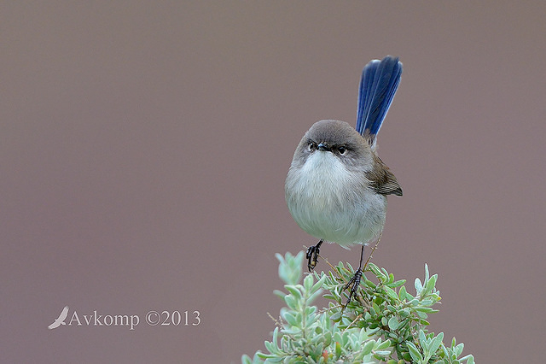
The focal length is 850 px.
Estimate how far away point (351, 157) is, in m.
0.371
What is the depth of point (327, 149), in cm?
36.1
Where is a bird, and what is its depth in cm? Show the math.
Location: (346, 172)
Edge pixels: (310, 271), (375, 61)
Size in pixels = sqrt((375 - 310)^2 + (271 - 61)^2) = 220 px
Real size ≈ 9.3 cm
Distance = focal length * real size / size in pixels = 850 * 9.3 / 220 = 35.9 cm
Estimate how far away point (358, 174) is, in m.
0.367
